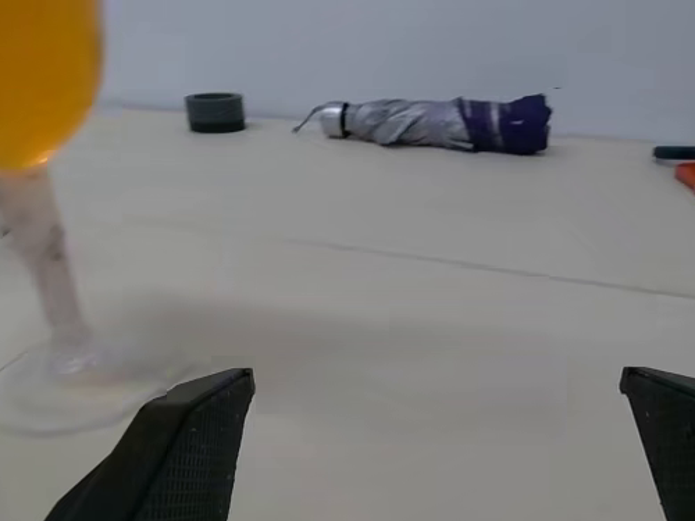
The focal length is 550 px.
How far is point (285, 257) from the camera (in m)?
0.318
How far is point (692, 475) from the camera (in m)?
0.081
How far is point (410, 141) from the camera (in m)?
0.561
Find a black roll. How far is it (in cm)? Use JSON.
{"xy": [214, 111], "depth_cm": 61.8}
